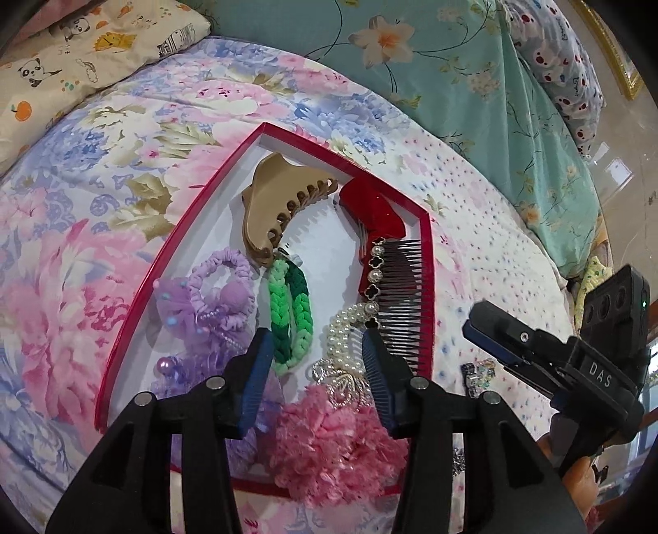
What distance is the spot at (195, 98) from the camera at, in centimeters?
Depth: 23.8 centimeters.
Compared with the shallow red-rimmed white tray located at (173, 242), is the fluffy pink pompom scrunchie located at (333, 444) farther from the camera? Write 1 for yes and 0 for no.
0
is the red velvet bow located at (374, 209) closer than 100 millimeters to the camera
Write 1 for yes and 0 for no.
0
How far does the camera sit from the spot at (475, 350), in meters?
Roughly 0.265 meters from the viewpoint.
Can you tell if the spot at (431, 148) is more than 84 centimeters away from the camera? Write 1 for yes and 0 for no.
0
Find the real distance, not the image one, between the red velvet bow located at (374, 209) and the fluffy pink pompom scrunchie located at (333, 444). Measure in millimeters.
My estimate is 206 millimeters.
